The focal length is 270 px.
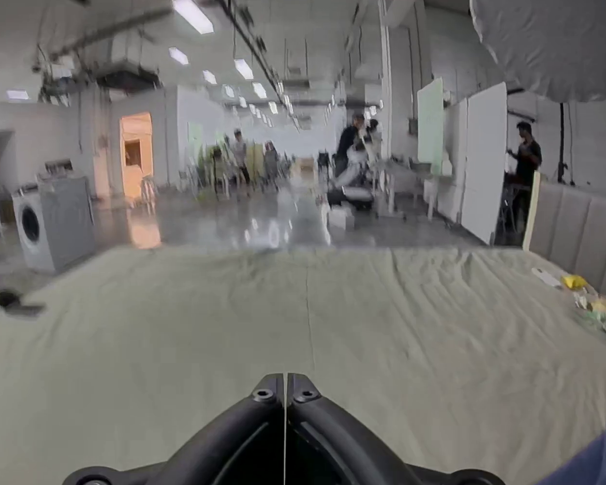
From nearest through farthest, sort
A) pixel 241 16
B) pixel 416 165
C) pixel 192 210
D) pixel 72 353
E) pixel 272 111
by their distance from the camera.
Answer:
pixel 72 353
pixel 416 165
pixel 192 210
pixel 241 16
pixel 272 111

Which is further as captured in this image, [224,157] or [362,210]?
[224,157]

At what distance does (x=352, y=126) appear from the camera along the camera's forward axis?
4.09m

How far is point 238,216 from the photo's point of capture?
13.593 feet

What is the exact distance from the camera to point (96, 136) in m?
5.44

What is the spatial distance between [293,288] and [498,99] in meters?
3.00

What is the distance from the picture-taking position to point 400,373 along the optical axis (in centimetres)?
41.7

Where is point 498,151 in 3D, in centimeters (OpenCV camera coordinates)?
(205.1, -96.8, 233.7)

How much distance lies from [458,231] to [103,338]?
3.91m

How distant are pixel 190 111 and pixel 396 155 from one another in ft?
17.62

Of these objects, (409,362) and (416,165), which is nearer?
(409,362)

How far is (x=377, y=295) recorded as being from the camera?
69.3 cm

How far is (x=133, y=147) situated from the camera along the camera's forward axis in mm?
6256

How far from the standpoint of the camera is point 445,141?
3730 mm

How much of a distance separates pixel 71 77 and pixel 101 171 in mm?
2774

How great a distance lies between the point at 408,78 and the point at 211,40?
4969 mm

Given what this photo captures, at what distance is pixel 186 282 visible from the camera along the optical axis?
2.429 feet

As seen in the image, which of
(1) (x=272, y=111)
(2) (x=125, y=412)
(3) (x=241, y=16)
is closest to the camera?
(2) (x=125, y=412)

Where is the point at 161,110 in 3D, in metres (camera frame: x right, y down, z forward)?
(-3.605, -3.479, 6.018)

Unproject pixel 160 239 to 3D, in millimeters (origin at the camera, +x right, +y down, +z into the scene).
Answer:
(-1724, -51, 3048)

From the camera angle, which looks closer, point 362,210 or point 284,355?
point 284,355

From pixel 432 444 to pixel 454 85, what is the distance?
7.65 metres

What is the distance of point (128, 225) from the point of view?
12.332ft
